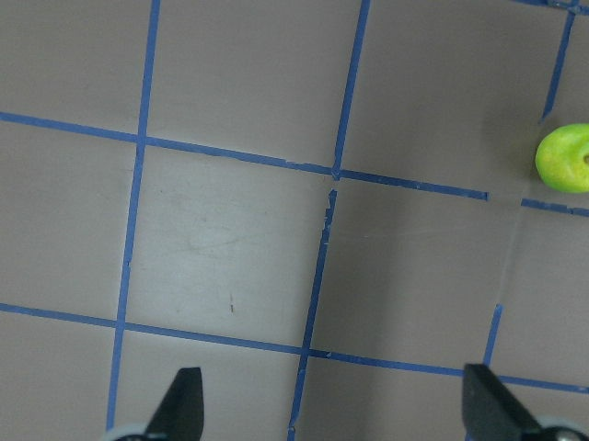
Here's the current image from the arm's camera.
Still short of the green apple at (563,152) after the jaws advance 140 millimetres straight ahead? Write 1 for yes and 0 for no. 1
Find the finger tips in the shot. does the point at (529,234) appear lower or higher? higher
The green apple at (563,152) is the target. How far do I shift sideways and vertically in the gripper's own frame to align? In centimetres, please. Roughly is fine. 28 right; 10 up
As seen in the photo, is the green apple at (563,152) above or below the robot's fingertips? above
